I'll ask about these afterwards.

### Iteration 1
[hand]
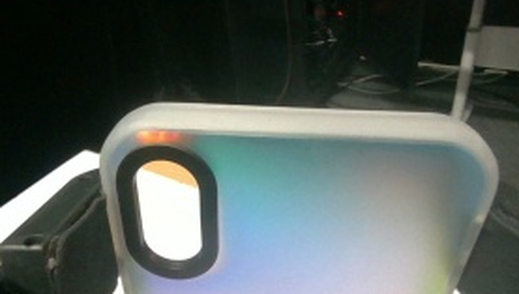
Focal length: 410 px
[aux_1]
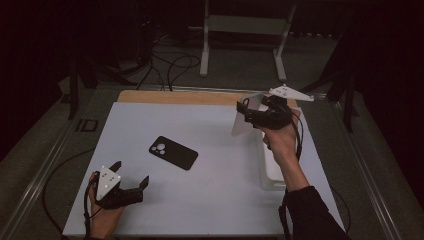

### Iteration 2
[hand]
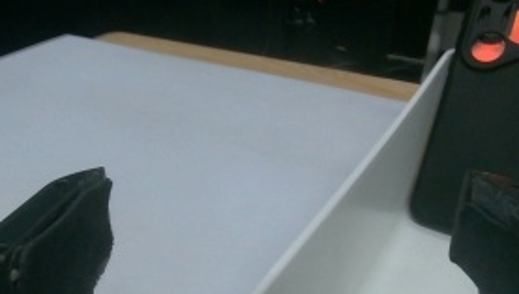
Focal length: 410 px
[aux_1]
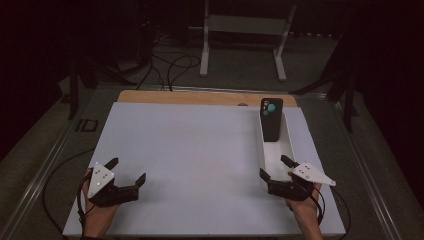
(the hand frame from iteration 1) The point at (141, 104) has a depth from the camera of 5 feet.
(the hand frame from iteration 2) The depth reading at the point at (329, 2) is 7 feet.
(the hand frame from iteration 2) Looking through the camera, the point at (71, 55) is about 2 feet away.
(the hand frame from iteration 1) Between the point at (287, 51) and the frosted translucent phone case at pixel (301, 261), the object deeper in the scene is the point at (287, 51).
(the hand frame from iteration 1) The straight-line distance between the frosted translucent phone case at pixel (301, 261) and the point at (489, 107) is 6 feet.
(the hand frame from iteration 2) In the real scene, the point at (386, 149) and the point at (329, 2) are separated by 7 feet, point to point.
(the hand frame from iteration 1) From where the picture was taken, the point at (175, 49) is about 5 feet away.
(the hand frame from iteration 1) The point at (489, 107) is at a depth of 6 feet.
